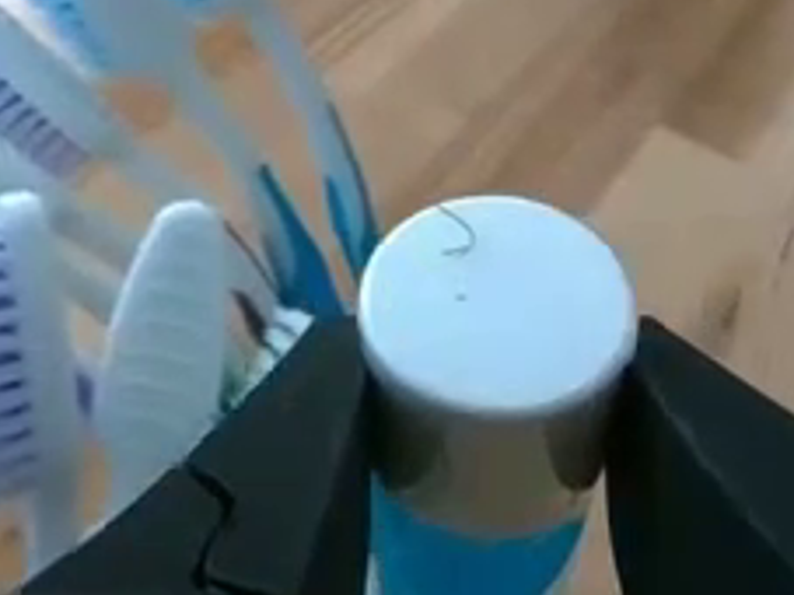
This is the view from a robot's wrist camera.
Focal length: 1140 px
<question>need width of the white cap @ [491, 295]</question>
<answer>The width of the white cap @ [491, 295] is 2.0 cm.</answer>
<question>Sanity check: how long is the white cap @ [491, 295] really?</question>
<answer>The overall length of the white cap @ [491, 295] works out to 2.9 cm.</answer>
